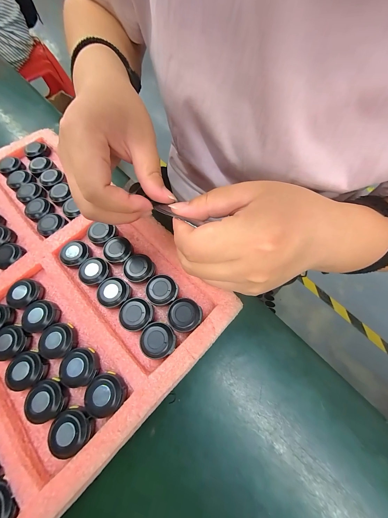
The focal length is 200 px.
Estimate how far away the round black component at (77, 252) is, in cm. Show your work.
Endpoints: (63, 263), (85, 244)
Actual span ≈ 3.1 cm
Span in pixels = √((85 − 63)² + (263 − 244)²) = 29 px
Distance from the camera = focal length × actual span ÷ span in pixels = 200 × 3.1 ÷ 29 = 21.4 cm
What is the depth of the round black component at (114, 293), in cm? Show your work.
Endpoints: (96, 293), (131, 293)
Actual span ≈ 3.3 cm
Span in pixels = 131 − 96 = 35 px
Distance from the camera = focal length × actual span ÷ span in pixels = 200 × 3.3 ÷ 35 = 18.9 cm
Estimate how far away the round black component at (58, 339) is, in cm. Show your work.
Endpoints: (38, 341), (78, 341)
Actual span ≈ 3.5 cm
Span in pixels = 78 − 38 = 40 px
Distance from the camera = focal length × actual span ÷ span in pixels = 200 × 3.5 ÷ 40 = 17.5 cm
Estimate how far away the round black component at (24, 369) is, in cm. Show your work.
Endpoints: (6, 385), (44, 359)
Actual span ≈ 3.9 cm
Span in pixels = √((44 − 6)² + (385 − 359)²) = 46 px
Distance from the camera = focal length × actual span ÷ span in pixels = 200 × 3.9 ÷ 46 = 17.0 cm
